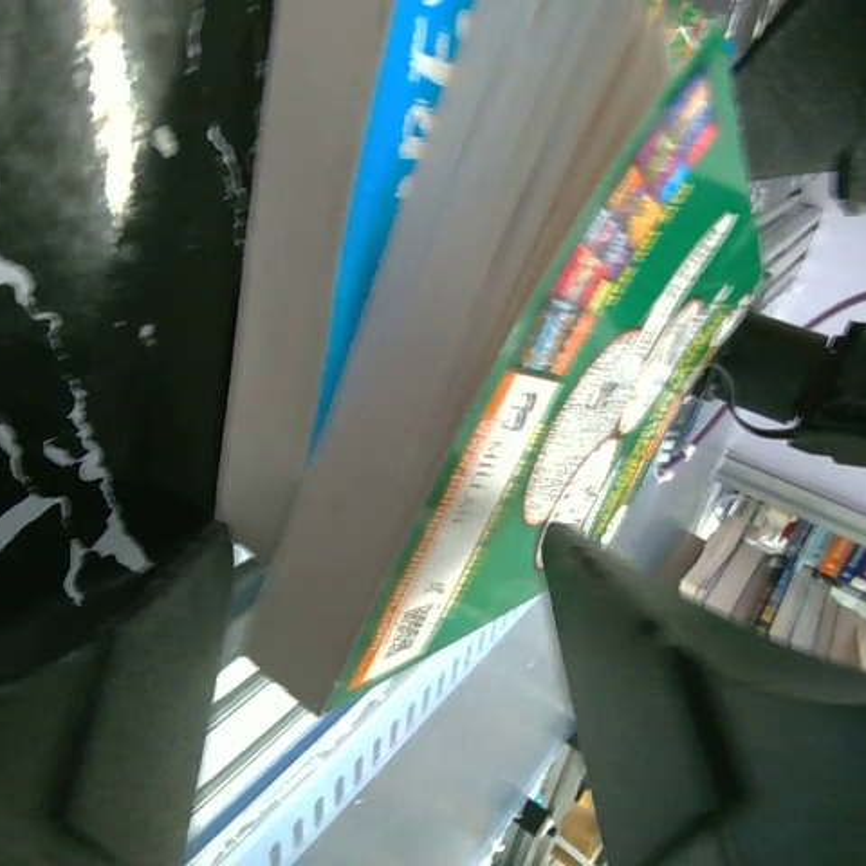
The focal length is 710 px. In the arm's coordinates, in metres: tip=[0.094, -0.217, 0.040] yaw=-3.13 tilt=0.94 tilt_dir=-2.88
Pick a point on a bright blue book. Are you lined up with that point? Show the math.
Bright blue book: pixel (426, 35)
Spot straight below the gripper: (397, 530)
Gap right in the picture ≈ 0.011 m
Gap up in the picture ≈ 0.091 m
Picture right, in the arm's axes = (cos(yaw), sin(yaw)) = (cos(-3.13), sin(-3.13)) = (-1.000, -0.012)
Picture up, in the arm's axes = (-sin(yaw), cos(yaw)) = (0.012, -1.000)
Move = gap right · picture right + gap up · picture up = 0.011 · (-1.000, -0.012) + 0.091 · (0.012, -1.000) = (-0.010, -0.091) m
Goal = tip + move = (0.094, -0.217) + (-0.010, -0.091) = (0.084, -0.308) m
Distance to move = √((-0.010)² + (-0.091)²) = 0.092 m
Lined up (within 0.02 m)? 0.092 ≥ 0.02, so no
